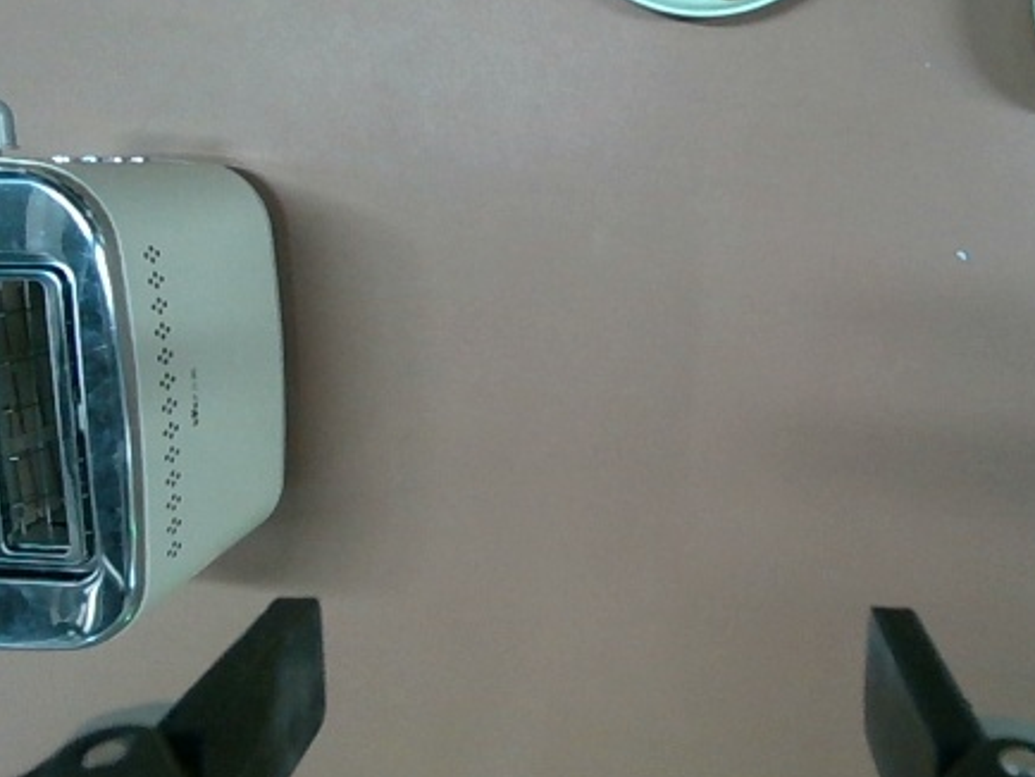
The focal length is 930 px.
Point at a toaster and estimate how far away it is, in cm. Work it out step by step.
Location: (103, 287)
Endpoints: (83, 156), (83, 644)
Size in pixels = 644 - 156 = 488 px
Physical size ≈ 25.6 cm
Distance from the camera = focal length * physical size / size in pixels = 930 * 25.6 / 488 = 48.8 cm
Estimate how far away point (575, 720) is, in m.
0.647
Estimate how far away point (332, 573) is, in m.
0.646
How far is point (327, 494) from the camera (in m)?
0.637
